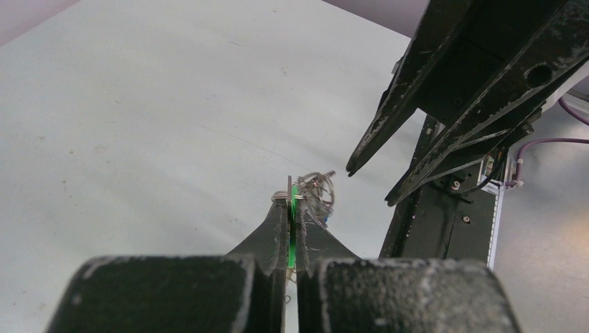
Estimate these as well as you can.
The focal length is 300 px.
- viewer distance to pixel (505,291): 16.1 inches
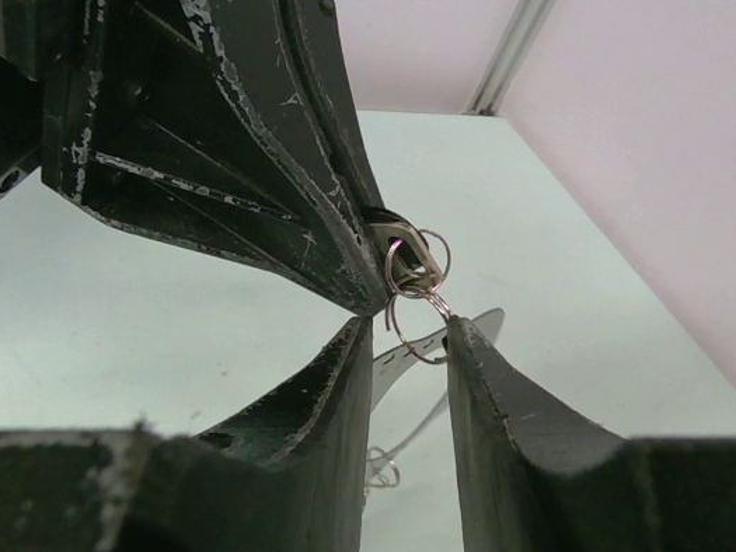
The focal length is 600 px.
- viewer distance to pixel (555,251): 26.8 inches
